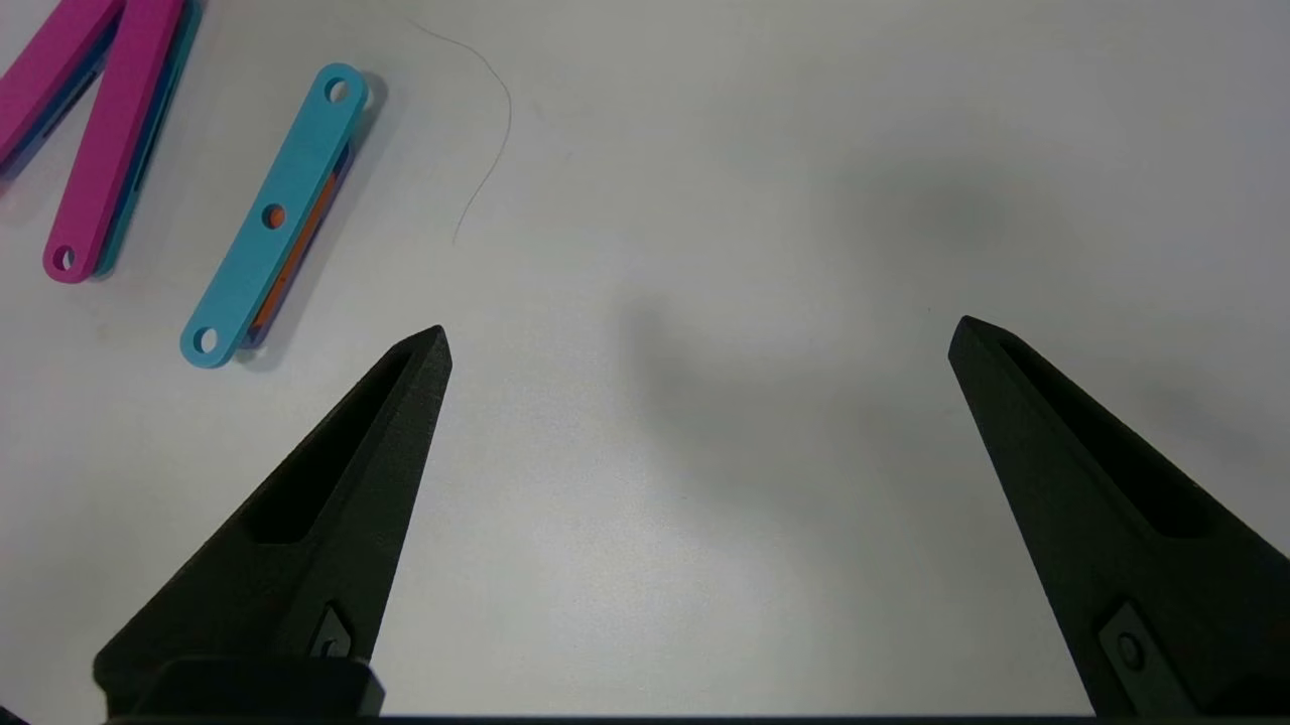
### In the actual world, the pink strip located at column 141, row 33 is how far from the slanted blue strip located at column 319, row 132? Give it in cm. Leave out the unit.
8.6

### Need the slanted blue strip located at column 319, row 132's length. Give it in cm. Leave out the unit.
11.8

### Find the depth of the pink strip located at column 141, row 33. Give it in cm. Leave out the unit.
24.4

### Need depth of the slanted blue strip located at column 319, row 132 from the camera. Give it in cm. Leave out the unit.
23.0

